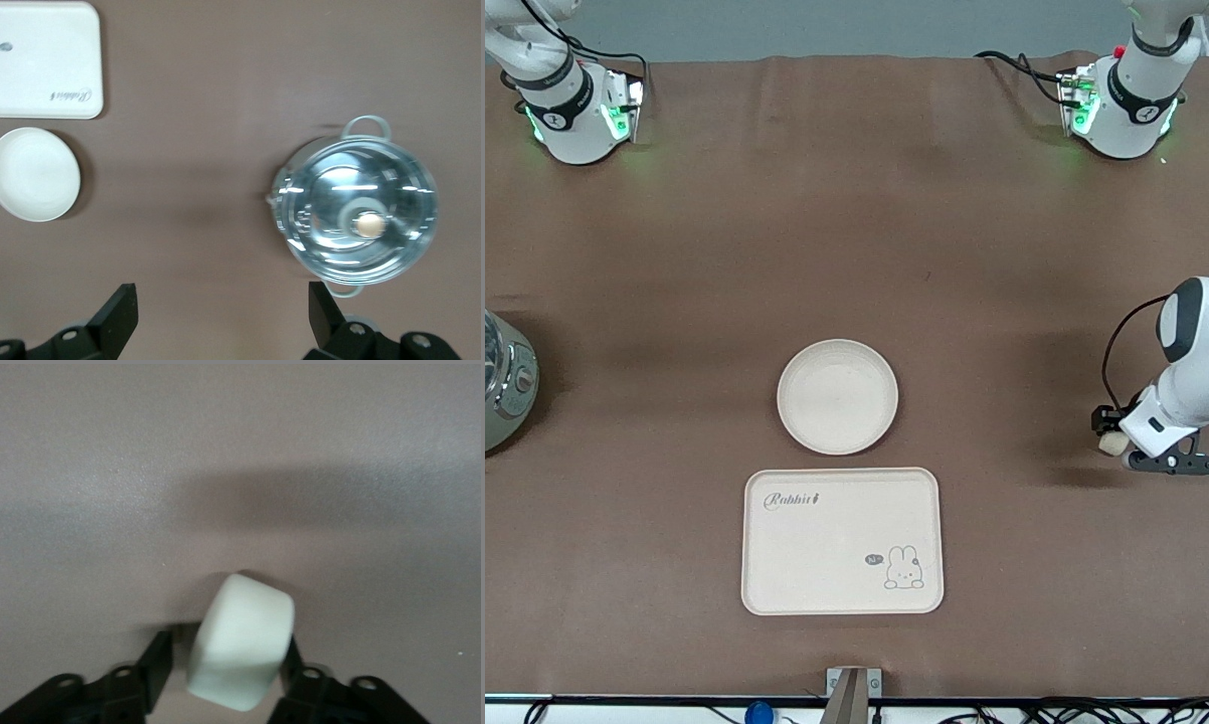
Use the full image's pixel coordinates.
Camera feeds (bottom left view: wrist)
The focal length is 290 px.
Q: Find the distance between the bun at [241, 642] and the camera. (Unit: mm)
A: 121 mm
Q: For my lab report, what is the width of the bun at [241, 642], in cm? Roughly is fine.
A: 4 cm
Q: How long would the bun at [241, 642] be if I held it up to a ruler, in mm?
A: 56 mm
